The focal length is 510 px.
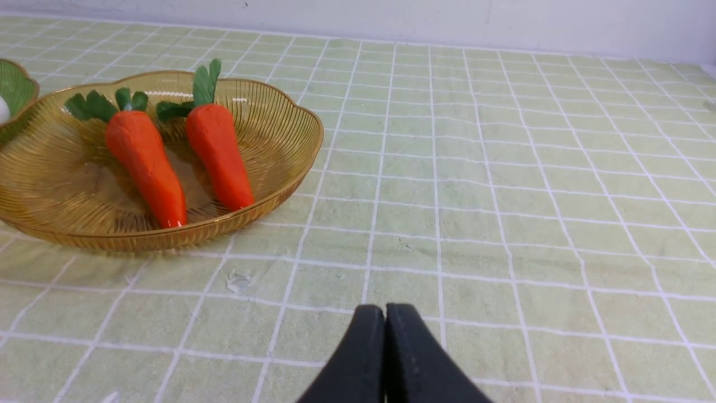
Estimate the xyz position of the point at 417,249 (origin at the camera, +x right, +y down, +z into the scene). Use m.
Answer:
(0.034, 0.028, 0.356)

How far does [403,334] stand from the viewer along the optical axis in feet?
0.321

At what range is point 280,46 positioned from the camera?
0.694 metres

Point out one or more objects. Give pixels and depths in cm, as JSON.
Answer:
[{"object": "amber plate", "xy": [290, 151], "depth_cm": 43.6}]

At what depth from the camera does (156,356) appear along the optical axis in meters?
0.274

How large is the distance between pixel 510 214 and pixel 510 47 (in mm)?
419

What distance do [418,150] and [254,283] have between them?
8.67 inches

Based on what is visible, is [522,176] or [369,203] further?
[522,176]

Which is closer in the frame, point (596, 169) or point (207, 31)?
point (596, 169)

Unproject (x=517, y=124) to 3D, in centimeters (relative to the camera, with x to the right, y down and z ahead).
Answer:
(15.4, -8.9, 52.7)

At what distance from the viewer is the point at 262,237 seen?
35.8 cm

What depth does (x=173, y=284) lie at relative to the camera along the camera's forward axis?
31.6 centimetres

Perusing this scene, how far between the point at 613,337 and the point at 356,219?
18.7 centimetres

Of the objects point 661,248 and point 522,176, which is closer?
point 661,248

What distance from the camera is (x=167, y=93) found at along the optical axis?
1.537ft

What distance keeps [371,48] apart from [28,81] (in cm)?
41.1

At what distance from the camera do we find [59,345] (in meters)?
0.276

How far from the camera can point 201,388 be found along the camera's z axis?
260mm
